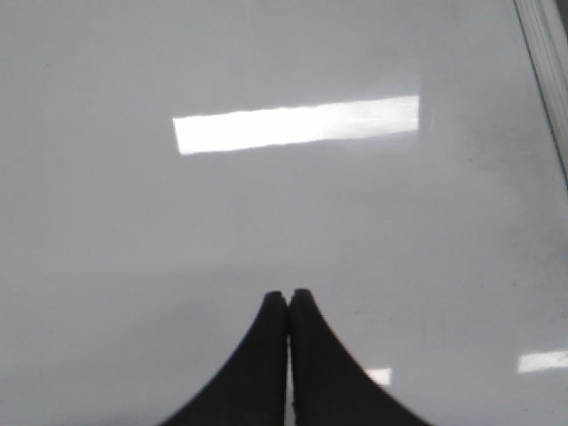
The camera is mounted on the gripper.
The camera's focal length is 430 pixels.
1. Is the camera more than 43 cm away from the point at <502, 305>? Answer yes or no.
no
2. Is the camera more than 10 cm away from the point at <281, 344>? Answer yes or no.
no
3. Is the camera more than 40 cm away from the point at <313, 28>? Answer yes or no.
no
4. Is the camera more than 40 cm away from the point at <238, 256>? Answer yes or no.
no
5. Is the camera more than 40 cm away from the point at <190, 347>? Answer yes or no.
no
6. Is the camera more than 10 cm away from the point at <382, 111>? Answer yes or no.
yes
